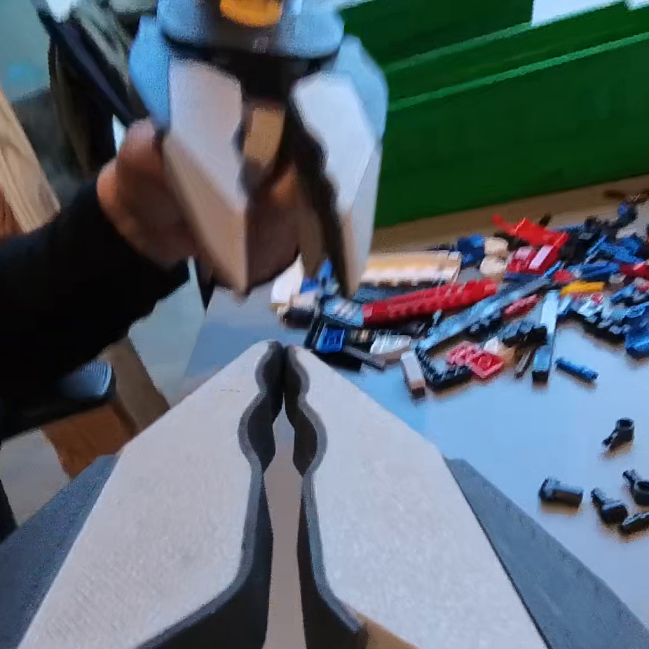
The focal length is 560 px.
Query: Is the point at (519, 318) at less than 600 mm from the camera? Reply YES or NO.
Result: YES.
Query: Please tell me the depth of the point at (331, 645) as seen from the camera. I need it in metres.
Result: Around 0.067 m.
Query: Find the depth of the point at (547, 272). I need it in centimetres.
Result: Around 39.5 cm.
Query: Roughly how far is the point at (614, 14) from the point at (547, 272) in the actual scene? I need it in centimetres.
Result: Around 36.1 cm.
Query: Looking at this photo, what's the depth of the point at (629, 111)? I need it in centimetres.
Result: Around 47.0 cm.
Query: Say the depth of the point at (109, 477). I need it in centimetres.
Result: Around 8.6 cm.
